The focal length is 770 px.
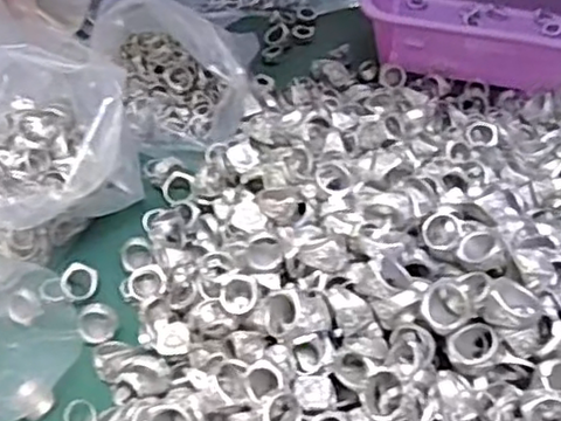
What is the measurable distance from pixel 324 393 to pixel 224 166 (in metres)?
0.232

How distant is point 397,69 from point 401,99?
8.5 centimetres

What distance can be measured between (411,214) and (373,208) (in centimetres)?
2.6

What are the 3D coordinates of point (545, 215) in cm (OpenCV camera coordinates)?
(18.7, 0.4, 54.0)

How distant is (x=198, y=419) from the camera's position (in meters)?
0.440

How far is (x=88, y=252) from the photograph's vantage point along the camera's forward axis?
596 mm

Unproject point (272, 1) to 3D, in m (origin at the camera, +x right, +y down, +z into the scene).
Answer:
(-0.009, -0.238, 0.869)

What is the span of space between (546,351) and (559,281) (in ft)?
0.154

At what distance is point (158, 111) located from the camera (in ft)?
2.249

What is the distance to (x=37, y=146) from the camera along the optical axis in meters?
0.551

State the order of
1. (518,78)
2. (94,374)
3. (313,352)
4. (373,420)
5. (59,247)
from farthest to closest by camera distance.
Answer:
1. (518,78)
2. (59,247)
3. (94,374)
4. (313,352)
5. (373,420)

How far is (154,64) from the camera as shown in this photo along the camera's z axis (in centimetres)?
69.1

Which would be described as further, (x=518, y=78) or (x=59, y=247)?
(x=518, y=78)

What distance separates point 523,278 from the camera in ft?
1.390

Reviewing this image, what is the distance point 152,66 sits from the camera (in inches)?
27.22

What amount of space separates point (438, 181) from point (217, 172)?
0.602 feet

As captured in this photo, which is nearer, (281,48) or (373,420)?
(373,420)

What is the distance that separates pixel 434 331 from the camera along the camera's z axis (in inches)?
16.59

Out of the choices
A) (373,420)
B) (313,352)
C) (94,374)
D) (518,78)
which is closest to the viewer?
(373,420)

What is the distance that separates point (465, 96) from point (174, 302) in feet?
1.236

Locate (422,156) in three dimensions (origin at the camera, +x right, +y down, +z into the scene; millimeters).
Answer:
(107, -41, 575)

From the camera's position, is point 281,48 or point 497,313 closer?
point 497,313

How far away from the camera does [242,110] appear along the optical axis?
67.2cm
